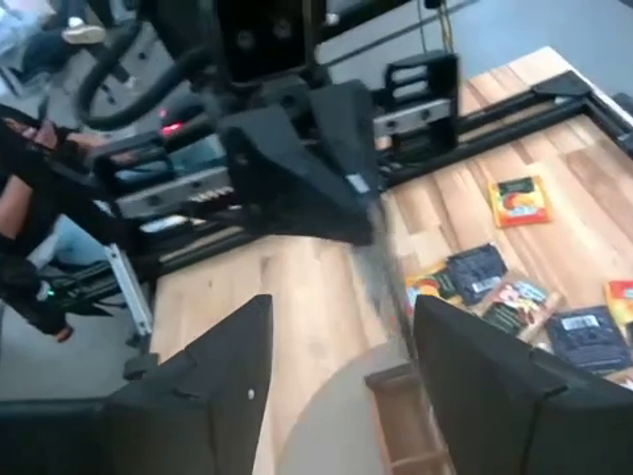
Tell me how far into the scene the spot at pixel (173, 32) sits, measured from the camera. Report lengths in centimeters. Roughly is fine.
23 cm
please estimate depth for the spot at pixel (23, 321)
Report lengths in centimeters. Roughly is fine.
217 cm
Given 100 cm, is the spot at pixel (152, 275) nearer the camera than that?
Yes
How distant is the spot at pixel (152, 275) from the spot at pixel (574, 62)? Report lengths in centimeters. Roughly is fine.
200 cm
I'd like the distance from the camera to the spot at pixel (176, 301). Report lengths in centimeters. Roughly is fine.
69 cm
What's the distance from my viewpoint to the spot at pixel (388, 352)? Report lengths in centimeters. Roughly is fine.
51 cm
